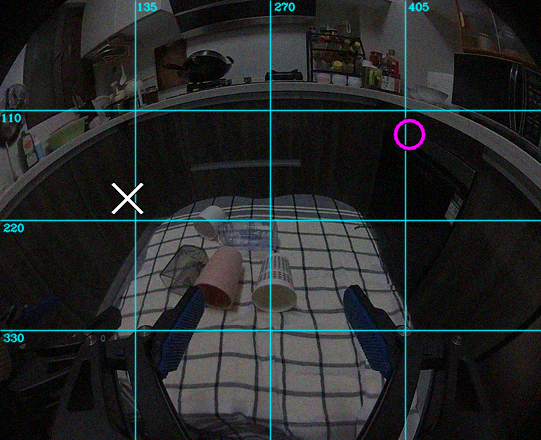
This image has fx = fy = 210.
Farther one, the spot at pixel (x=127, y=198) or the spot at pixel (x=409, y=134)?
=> the spot at pixel (x=127, y=198)
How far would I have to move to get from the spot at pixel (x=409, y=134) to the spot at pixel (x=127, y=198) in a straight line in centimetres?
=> 143.5 cm
